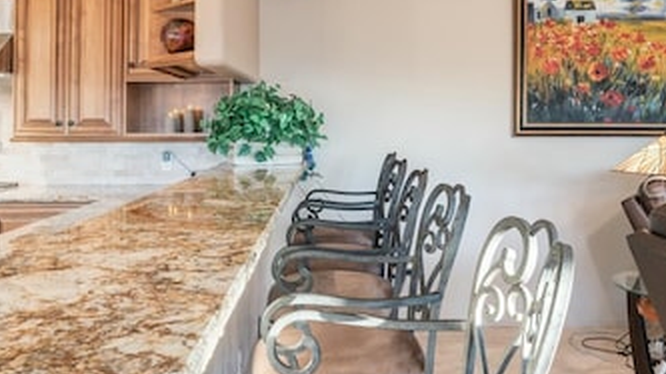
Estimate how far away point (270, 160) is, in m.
3.234
